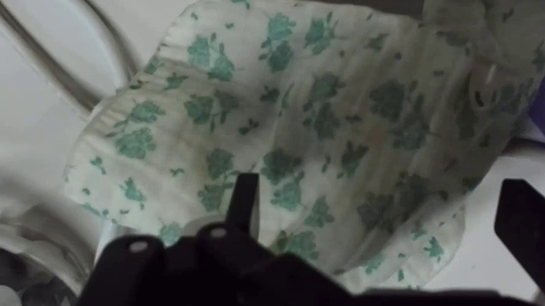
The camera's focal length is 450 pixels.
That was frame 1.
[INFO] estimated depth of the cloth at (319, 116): 6.7 inches.
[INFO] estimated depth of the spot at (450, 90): 5.9 inches.
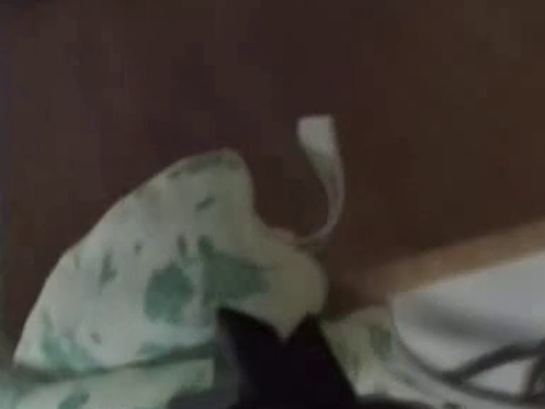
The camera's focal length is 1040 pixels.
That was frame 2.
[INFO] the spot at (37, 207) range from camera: 11.2 inches.
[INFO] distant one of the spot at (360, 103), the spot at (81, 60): The spot at (81, 60).
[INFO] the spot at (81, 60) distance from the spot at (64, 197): 3.5 inches.
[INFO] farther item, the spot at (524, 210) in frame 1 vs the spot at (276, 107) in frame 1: The spot at (276, 107) in frame 1.
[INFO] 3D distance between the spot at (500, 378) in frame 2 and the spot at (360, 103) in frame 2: 11.1 inches.
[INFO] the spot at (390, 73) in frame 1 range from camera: 6.3 inches.
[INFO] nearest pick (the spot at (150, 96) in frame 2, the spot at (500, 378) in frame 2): The spot at (150, 96) in frame 2.
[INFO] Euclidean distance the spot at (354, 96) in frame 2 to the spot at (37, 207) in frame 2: 3.7 inches.
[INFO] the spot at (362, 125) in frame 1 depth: 6.3 inches.
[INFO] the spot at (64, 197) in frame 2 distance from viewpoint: 11.3 inches.
